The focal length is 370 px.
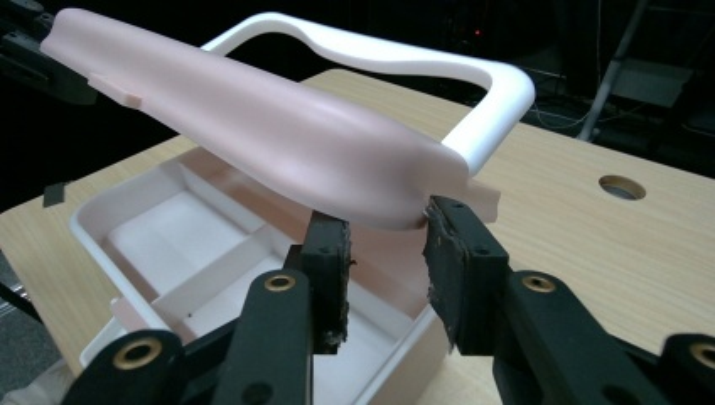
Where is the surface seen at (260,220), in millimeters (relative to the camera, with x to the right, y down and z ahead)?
(-60, 11, 227)

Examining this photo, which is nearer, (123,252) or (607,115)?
(123,252)

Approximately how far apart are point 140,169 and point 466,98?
1.71m

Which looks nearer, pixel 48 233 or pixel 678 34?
pixel 48 233

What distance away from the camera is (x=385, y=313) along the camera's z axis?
0.611 feet

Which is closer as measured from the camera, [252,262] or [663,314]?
[252,262]

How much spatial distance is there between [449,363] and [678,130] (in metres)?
1.15

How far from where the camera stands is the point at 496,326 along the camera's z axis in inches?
2.95

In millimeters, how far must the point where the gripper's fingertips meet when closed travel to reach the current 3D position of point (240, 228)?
160

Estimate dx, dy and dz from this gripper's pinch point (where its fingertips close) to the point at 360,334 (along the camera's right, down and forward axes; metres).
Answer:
(-0.007, 0.062, 0.076)

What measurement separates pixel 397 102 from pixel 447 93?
1.34 m

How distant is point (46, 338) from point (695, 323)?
1303mm

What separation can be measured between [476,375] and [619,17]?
1.72 metres

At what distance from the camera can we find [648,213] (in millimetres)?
401

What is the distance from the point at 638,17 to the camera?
1223 mm

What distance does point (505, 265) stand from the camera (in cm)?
7.2

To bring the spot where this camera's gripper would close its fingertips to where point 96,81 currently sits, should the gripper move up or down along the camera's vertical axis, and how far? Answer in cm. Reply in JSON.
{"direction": "up", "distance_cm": 5.3}

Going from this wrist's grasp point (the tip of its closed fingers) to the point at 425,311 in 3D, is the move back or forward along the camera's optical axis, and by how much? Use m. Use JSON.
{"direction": "forward", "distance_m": 0.055}

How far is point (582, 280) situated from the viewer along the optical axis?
13.20 inches

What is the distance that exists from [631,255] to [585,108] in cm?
179.9

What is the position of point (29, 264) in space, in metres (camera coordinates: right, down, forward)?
(-0.327, 0.062, 0.363)

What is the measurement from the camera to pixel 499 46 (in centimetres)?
208.5

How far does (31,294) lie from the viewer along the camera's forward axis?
0.34m

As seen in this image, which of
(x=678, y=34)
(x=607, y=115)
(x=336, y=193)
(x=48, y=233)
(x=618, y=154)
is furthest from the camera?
(x=607, y=115)

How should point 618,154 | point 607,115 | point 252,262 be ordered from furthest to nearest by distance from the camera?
point 607,115 → point 618,154 → point 252,262

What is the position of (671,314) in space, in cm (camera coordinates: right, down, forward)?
(26.5, 9.5, 30.6)

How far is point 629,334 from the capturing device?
0.29 metres
